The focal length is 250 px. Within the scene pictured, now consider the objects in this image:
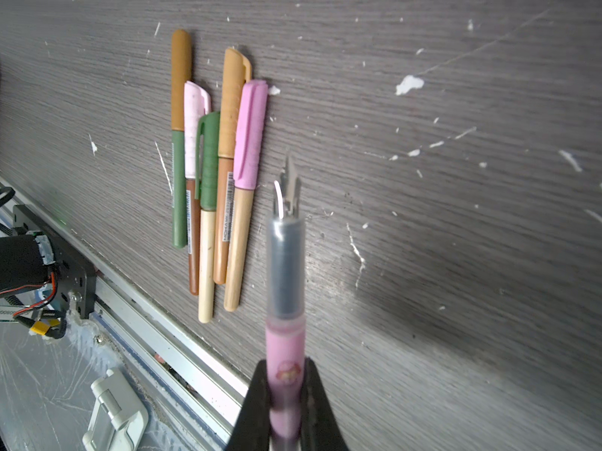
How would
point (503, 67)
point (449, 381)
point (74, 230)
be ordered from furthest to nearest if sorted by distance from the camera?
1. point (74, 230)
2. point (449, 381)
3. point (503, 67)

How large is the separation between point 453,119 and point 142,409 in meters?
0.317

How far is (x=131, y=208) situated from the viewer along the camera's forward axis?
21.9 centimetres

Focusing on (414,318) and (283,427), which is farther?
(414,318)

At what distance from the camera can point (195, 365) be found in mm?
203

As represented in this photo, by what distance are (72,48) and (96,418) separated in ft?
1.114

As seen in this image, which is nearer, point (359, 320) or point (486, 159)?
point (486, 159)

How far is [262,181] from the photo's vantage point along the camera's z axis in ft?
0.511

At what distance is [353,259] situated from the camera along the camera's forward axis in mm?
136

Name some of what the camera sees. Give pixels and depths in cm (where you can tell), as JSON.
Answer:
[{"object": "uncapped pink pen", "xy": [286, 339]}, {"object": "brown pen", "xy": [226, 167], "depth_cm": 15.4}]

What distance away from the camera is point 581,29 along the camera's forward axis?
0.093m

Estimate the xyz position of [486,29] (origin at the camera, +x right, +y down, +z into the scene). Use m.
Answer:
(0.072, -0.072, 0.104)

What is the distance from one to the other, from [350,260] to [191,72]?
0.159m

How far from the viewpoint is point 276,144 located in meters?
0.149

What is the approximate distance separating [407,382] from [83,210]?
0.328 meters

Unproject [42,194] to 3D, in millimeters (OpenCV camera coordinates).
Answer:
(-330, -37, 302)

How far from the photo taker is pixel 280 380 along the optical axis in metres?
0.075

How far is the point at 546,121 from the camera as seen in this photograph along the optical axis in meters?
0.099
